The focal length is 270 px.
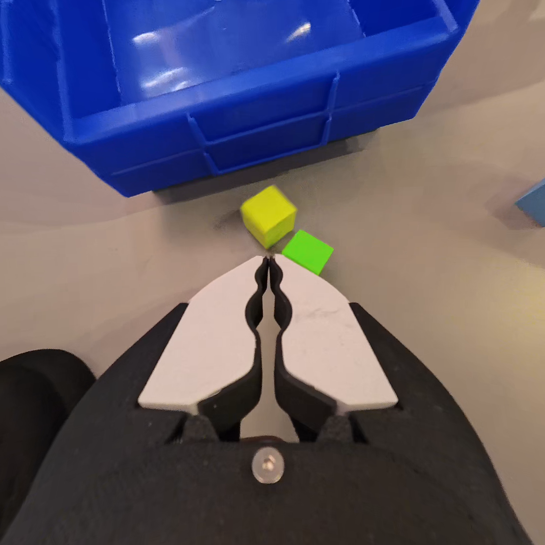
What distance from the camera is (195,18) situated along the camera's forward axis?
21.2cm

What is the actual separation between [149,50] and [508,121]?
279 mm

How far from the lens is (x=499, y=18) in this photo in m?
0.231

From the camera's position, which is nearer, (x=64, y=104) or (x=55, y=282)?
(x=64, y=104)

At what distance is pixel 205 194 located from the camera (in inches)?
8.14

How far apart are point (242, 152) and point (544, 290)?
214mm

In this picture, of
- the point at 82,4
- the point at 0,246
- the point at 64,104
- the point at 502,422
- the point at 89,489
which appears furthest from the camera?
the point at 0,246

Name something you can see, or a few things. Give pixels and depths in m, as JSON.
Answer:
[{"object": "green cube", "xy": [308, 252], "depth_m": 0.165}, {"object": "large blue plastic bin", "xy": [262, 107], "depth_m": 0.142}, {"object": "dark sleeve", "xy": [5, 443], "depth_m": 0.132}, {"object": "yellow cube", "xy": [269, 215], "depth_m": 0.169}]

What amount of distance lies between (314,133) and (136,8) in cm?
18.9

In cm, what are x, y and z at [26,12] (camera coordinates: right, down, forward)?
(-11.6, -12.2, 12.7)

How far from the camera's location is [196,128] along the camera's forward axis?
0.454 ft

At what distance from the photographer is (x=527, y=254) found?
7.15 inches

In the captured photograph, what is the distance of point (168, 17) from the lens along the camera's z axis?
0.213m

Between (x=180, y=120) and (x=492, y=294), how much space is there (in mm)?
216

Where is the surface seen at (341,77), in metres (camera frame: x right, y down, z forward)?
(0.035, -0.099, 0.138)

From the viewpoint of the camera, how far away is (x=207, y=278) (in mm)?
190

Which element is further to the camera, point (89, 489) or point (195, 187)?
point (195, 187)

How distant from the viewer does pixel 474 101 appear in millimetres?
213
